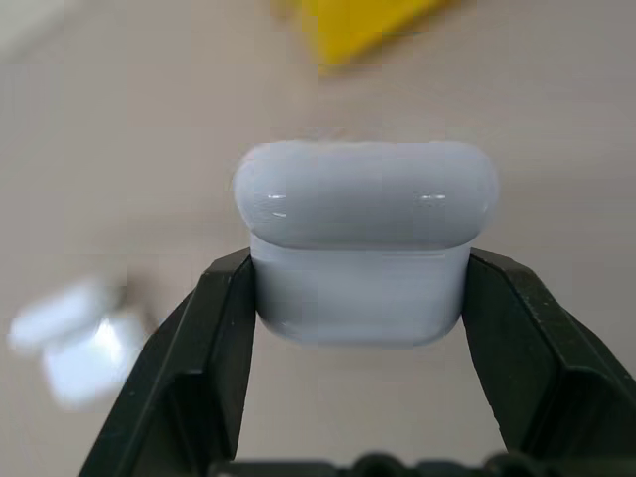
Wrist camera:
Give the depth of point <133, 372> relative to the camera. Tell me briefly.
The image puts point <133, 372> at a depth of 0.063 m.
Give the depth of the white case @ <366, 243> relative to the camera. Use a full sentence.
The image puts the white case @ <366, 243> at a depth of 0.077 m.
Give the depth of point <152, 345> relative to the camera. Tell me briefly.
The image puts point <152, 345> at a depth of 0.065 m.
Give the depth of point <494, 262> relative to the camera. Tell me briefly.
The image puts point <494, 262> at a depth of 0.081 m.
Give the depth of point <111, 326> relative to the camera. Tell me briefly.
The image puts point <111, 326> at a depth of 0.172 m.
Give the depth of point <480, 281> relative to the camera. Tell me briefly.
The image puts point <480, 281> at a depth of 0.083 m.
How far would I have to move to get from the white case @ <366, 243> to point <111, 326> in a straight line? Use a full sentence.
The actual distance between the white case @ <366, 243> and point <111, 326> is close to 0.142 m.
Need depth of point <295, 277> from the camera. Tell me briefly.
Measured from the camera, point <295, 277> is 0.085 m away.
